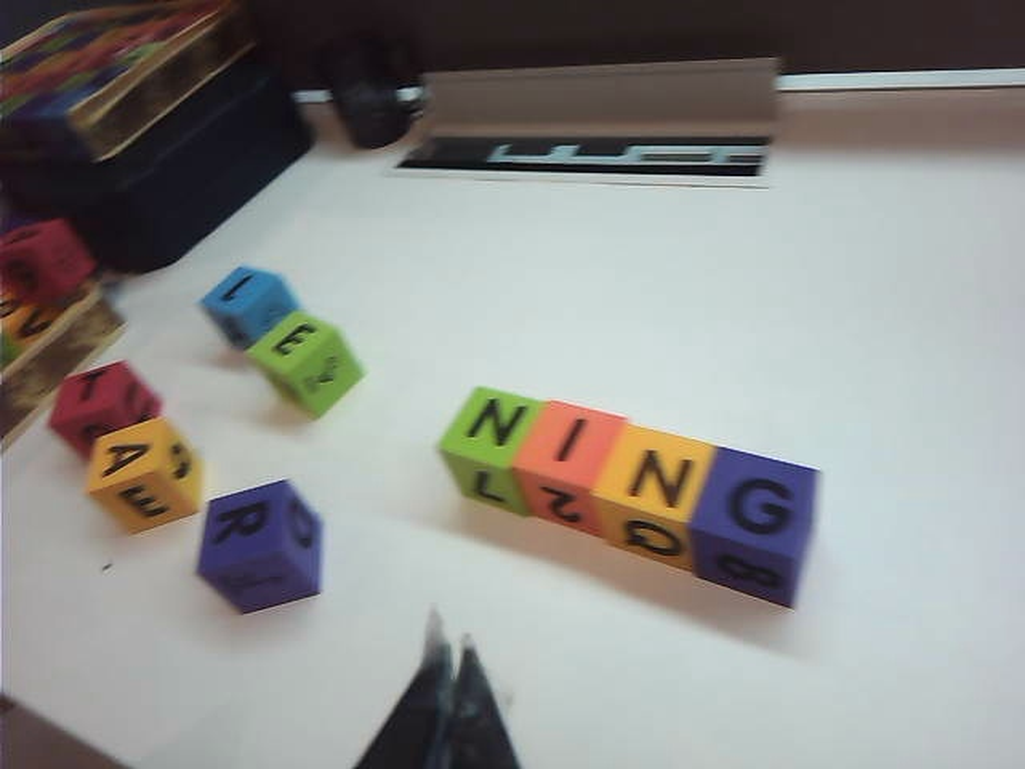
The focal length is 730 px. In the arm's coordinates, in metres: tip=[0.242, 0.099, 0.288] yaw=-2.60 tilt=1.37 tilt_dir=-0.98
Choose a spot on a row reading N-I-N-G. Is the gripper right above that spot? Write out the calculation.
Row reading N-I-N-G: at (630, 471)
Spot straight below the gripper: below the image
Offset right in the image ≈ 0.013 m
Offset up in the image ≈ 0.200 m
Image right, in the arm's axes = (cos(yaw), sin(yaw)) = (cos(-2.60), sin(-2.60)) = (-0.857, -0.516)
Image up, in the arm's axes = (-sin(yaw), cos(yaw)) = (0.516, -0.857)
Move = offset right × image right + offset up × image up = 0.013 × (-0.857, -0.516) + 0.200 × (0.516, -0.857) = (0.092, -0.178) m
Goal = tip + move = (0.242, 0.099) + (0.092, -0.178) = (0.334, -0.079) m
Length of the move = √(0.092² + (-0.178)²) = 0.200 m
Lined up (within 0.02 m)? 0.200 ≥ 0.02, so no
